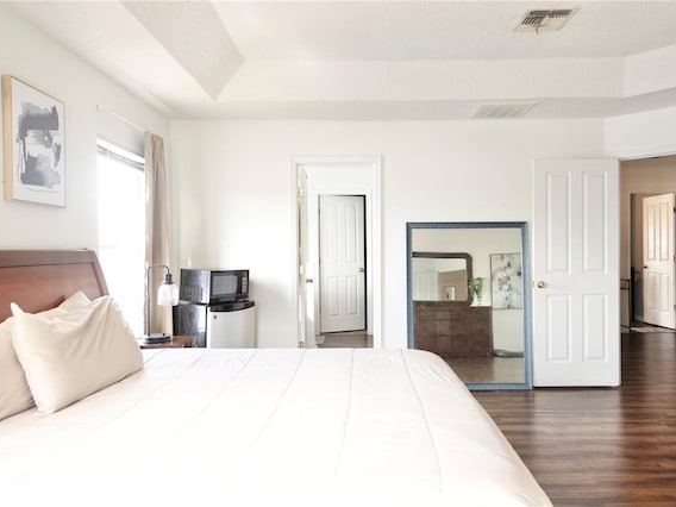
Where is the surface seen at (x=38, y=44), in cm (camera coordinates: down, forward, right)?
(-107, 243, -153)

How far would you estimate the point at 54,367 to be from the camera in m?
1.69

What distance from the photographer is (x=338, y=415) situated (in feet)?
4.98

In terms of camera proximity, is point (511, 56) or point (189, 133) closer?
point (511, 56)

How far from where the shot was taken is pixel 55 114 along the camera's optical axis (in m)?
2.50

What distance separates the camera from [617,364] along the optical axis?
158 inches

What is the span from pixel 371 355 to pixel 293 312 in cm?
185

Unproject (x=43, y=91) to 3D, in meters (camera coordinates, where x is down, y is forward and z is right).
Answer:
(-0.84, 2.45, -1.52)

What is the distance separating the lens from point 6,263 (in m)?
2.07

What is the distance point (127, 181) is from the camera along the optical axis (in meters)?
3.45

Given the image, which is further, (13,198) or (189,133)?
(189,133)

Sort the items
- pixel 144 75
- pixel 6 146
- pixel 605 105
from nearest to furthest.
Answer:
pixel 6 146 < pixel 144 75 < pixel 605 105

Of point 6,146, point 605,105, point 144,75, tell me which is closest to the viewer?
point 6,146

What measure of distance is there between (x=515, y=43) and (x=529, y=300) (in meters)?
2.14

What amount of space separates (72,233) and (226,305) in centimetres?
132

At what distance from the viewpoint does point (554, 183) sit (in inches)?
159

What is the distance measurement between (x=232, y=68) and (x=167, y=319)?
6.32 ft

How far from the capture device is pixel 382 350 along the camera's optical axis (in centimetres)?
253

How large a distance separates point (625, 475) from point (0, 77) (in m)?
3.67

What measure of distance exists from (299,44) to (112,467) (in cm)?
288

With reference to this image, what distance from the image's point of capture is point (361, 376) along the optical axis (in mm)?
1991

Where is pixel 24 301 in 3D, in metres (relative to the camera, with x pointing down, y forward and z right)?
(0.21, 2.10, -1.38)
